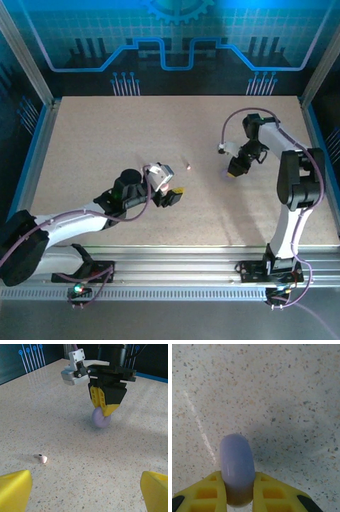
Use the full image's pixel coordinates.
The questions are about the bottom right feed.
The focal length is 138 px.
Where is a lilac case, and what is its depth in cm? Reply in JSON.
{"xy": [236, 465], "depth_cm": 7.8}
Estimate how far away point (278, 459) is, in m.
0.133
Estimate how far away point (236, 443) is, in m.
0.086
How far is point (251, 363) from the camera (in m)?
0.127
